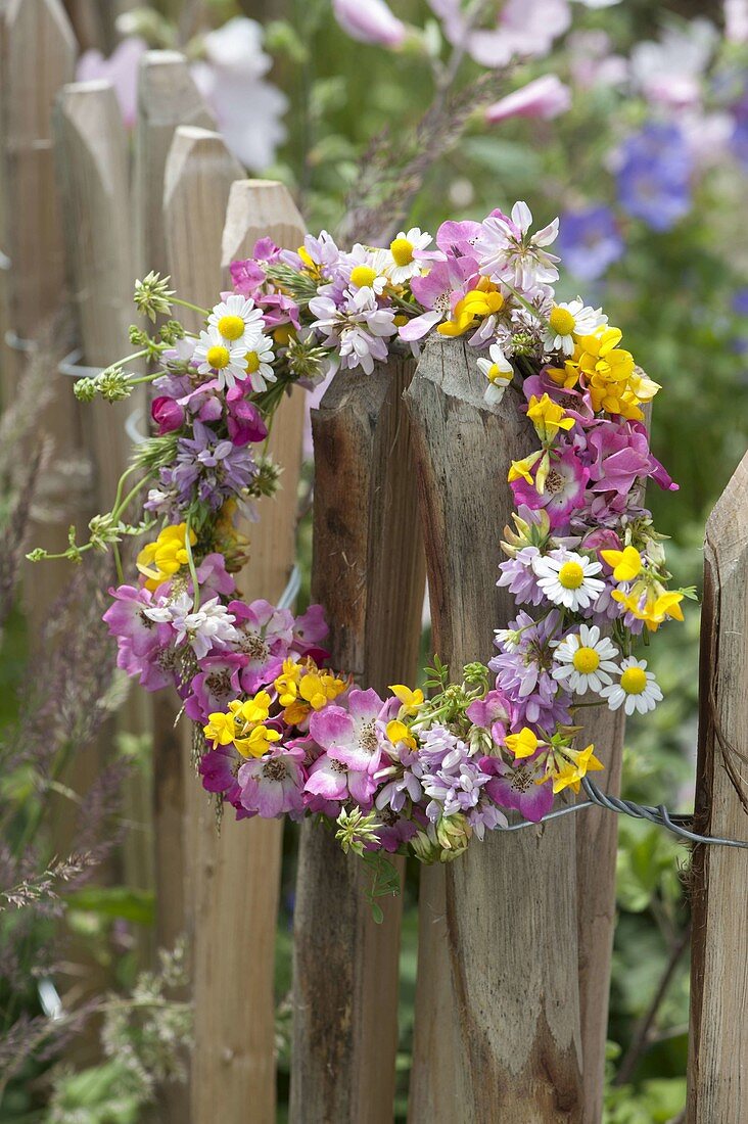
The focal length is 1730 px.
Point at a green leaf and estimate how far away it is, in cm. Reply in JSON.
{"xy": [114, 902], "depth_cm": 107.2}
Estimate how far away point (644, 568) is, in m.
0.660
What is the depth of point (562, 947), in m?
0.736
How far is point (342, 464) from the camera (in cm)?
73.9
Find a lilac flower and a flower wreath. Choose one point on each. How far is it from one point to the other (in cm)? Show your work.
Lilac flower: at (530, 671), depth ≈ 67.0 cm
Flower wreath: at (544, 566), depth ≈ 66.0 cm
Gap in the image plane ≈ 4.1 cm
Depth gap = 67.0 - 66.0 = 1.0 cm
Straight-line distance = sqrt(gap in the image plane^2 + depth gap^2) = sqrt(4.1^2 + 1.0^2) = 4.2 cm
